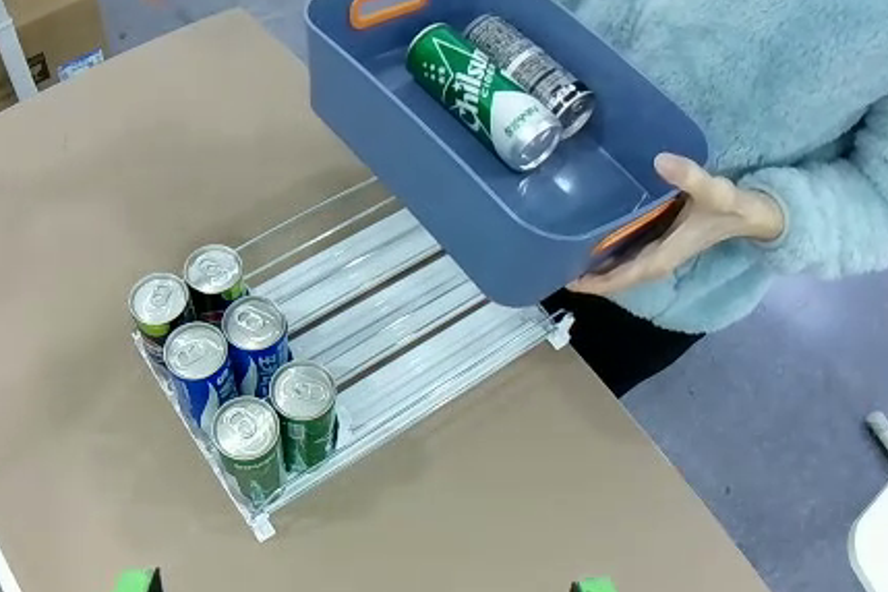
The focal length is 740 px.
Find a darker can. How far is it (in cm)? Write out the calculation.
Pixel: (214, 272)
Edges: (190, 291), (242, 276)
Size in the image = √((242 − 190)² + (291 − 276)²) = 54 px
Actual size ≈ 4.7 cm
Distance from the camera = focal length × actual size ÷ size in the image = 740 × 4.7 ÷ 54 = 64.4 cm
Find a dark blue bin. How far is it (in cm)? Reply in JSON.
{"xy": [522, 232], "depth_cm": 42.7}
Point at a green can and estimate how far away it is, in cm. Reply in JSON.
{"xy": [508, 119], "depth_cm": 50.6}
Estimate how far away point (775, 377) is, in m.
1.792
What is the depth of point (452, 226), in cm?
49.2
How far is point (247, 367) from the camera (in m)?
0.613
